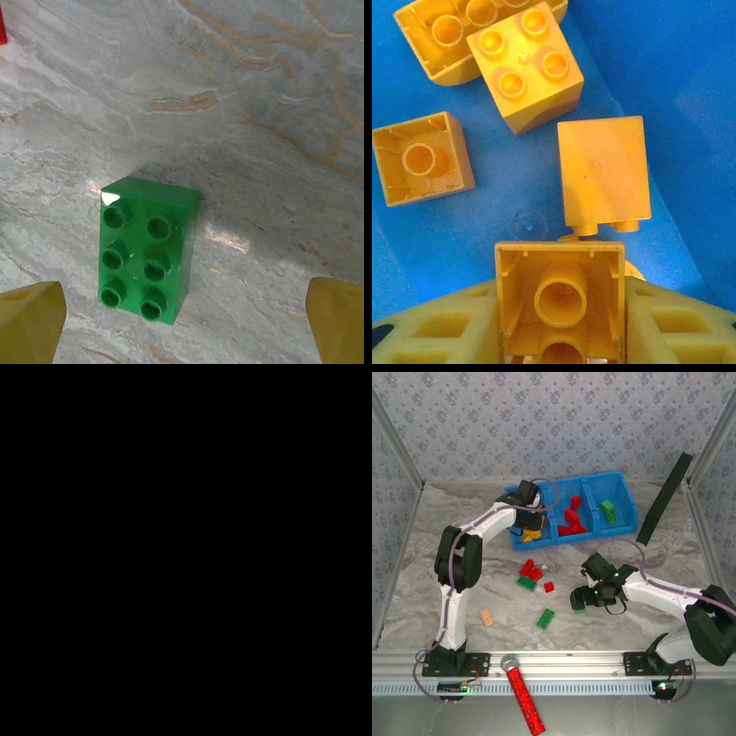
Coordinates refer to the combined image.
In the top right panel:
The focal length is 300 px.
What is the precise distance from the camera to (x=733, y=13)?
0.06 metres

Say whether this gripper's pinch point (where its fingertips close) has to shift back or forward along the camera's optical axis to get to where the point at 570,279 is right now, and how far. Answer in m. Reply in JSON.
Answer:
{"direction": "back", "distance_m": 0.021}

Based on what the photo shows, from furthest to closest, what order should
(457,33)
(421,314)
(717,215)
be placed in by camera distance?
1. (457,33)
2. (717,215)
3. (421,314)

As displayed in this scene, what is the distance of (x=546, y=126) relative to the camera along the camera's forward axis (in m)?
0.14

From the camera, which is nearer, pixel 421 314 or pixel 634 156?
pixel 421 314

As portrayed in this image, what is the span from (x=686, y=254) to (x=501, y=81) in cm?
11.4

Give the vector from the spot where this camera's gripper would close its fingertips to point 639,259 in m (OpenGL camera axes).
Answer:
(0.039, -0.001, -0.048)

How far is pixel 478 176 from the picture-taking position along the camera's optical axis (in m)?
0.14

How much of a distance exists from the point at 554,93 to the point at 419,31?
7.0 centimetres

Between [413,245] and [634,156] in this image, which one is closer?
[634,156]

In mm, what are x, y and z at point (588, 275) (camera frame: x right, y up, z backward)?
(10, -26, -84)

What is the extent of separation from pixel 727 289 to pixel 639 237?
0.04 meters

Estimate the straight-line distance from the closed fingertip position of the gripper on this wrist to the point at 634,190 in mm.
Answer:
46

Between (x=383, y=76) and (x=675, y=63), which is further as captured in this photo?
(x=383, y=76)

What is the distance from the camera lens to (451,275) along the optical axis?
0.14 m

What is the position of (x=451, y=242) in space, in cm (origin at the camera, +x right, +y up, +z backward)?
(-4.9, -2.9, -14.2)

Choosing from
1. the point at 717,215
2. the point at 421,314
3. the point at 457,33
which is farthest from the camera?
the point at 457,33

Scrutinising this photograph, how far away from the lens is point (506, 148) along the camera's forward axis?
142 mm

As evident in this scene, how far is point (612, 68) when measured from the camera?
125 millimetres

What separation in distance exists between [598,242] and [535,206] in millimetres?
69

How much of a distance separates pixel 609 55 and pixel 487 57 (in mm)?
50

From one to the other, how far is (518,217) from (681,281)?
0.275ft

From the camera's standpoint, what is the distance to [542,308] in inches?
2.91

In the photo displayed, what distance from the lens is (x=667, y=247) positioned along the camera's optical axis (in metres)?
0.14

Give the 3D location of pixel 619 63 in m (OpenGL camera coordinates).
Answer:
(0.026, 0.047, -0.117)

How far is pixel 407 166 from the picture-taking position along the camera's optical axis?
12.0cm

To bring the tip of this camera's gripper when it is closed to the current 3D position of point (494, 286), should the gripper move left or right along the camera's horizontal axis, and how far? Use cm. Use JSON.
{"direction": "left", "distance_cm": 1.9}
